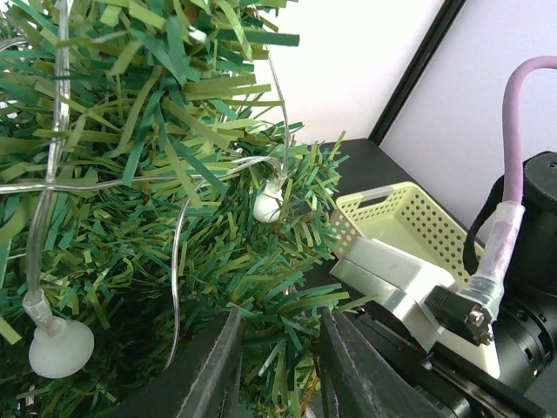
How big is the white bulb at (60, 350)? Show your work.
Actual size: about 1.6 cm
Opposite edges: (54, 378), (68, 321)
Apparent size = sqrt((68 - 54)^2 + (378 - 321)^2) = 59 px
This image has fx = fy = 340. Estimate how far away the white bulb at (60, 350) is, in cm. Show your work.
Distance from the camera = focal length * actual size / apparent size = 340 * 1.6 / 59 = 9.2 cm
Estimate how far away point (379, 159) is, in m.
0.860
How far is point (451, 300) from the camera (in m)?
0.124
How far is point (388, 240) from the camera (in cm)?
62.8
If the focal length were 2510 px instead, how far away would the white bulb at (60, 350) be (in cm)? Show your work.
Distance from the camera = focal length * actual size / apparent size = 2510 * 1.6 / 59 = 68.1 cm
